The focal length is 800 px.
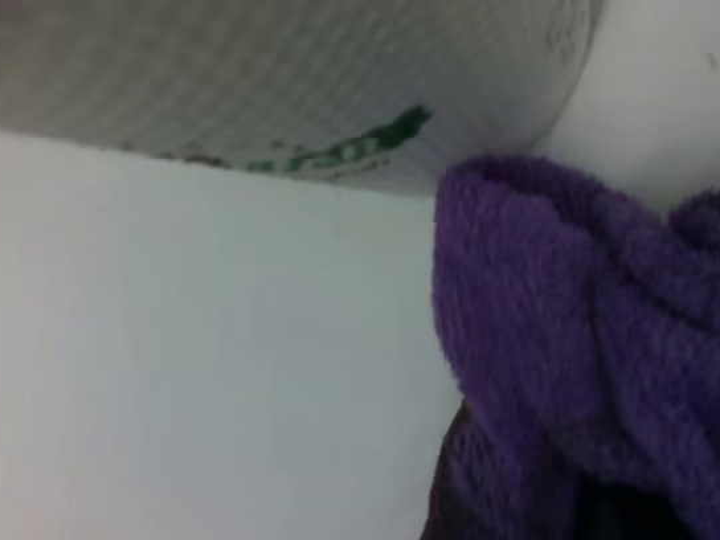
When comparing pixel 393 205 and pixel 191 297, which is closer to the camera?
pixel 393 205

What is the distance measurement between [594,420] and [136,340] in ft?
0.45

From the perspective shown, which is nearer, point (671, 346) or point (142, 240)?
point (671, 346)

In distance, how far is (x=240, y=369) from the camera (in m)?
0.19

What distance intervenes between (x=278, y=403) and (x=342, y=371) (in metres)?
0.02

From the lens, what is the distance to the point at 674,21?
140 mm

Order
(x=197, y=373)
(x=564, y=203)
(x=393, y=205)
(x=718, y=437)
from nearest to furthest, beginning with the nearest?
(x=718, y=437) → (x=564, y=203) → (x=393, y=205) → (x=197, y=373)

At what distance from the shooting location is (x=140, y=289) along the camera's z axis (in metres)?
0.21

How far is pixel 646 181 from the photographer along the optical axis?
0.14m

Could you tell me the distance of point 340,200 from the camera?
182 millimetres

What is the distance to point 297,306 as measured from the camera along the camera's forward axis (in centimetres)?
18.7

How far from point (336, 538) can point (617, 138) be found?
103 mm

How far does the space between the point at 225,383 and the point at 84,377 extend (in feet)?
0.15

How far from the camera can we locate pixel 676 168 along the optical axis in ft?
0.45

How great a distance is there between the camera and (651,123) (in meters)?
0.14

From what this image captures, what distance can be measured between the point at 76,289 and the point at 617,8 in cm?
15.3

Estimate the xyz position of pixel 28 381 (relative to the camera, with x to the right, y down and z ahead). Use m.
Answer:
(-0.093, 0.031, 0.226)

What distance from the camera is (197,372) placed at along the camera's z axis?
199 mm

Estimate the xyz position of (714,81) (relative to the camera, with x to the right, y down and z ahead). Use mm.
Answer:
(59, -31, 136)

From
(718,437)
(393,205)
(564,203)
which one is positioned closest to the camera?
(718,437)

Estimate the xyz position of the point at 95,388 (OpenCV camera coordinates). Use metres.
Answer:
(-0.071, 0.032, 0.215)

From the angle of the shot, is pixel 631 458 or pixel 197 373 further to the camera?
pixel 197 373

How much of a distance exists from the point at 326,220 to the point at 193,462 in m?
0.07
